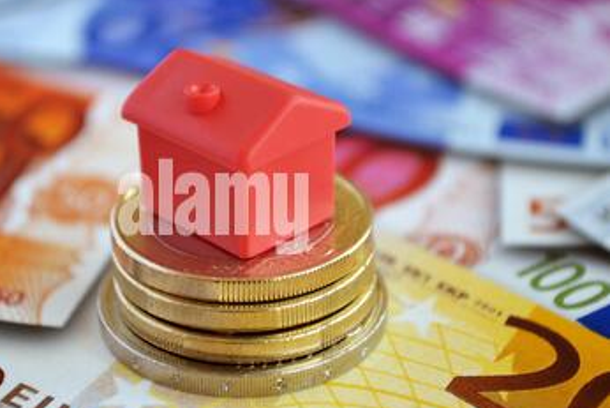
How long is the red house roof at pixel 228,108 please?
1.9 cm.

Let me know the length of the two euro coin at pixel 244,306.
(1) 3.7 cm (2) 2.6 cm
(2)

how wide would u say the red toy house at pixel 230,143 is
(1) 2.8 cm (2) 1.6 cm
(2)

